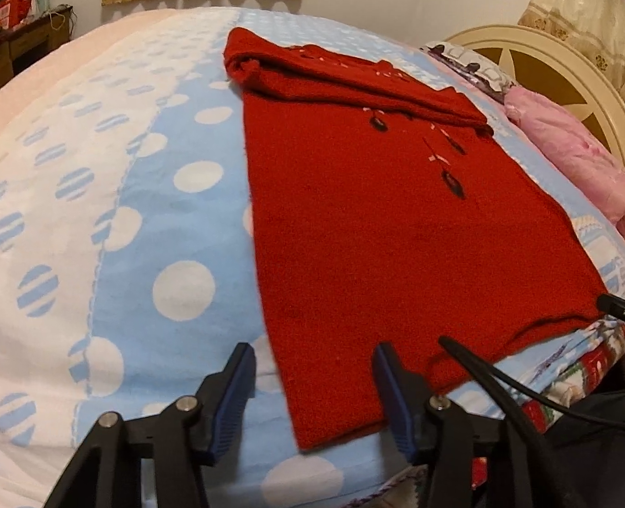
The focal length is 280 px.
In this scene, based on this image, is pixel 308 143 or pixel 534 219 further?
pixel 534 219

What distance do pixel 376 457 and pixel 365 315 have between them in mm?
64

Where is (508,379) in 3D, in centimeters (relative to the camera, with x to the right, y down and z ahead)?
(9.9, 6.0, 10.4)

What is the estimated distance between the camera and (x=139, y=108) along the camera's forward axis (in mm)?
184

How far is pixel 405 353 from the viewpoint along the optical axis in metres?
0.115

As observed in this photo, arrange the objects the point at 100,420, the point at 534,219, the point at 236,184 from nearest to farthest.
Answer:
the point at 100,420 → the point at 236,184 → the point at 534,219

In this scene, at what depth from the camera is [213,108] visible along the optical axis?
0.200m

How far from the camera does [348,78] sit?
0.860ft

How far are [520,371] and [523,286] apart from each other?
0.226 feet

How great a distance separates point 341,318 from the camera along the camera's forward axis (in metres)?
0.121

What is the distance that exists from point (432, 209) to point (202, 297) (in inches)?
6.14

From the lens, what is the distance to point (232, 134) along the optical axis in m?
0.181

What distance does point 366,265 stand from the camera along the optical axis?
0.461 feet

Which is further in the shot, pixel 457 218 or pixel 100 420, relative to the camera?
pixel 457 218

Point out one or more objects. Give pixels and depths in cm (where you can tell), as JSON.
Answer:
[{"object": "pink pillow", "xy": [571, 151]}, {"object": "cream headboard", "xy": [549, 63]}, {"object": "small red knitted sweater", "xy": [367, 224], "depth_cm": 15.6}, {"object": "black cable", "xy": [503, 379]}]

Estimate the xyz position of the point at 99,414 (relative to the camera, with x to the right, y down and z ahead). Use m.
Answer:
(-0.086, 0.061, 0.073)

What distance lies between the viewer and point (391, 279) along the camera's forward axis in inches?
5.46

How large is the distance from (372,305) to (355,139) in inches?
5.47
